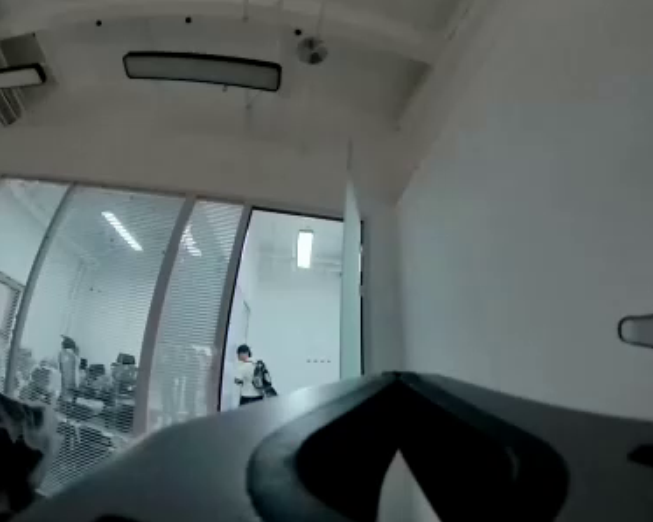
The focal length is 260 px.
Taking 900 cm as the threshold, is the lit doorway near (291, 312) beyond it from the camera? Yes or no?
No
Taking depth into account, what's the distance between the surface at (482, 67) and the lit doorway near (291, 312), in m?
4.700
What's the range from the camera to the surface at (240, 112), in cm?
246.5
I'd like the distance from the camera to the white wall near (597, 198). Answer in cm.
43.6
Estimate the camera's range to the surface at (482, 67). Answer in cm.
99.0
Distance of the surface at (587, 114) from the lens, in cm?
44.3
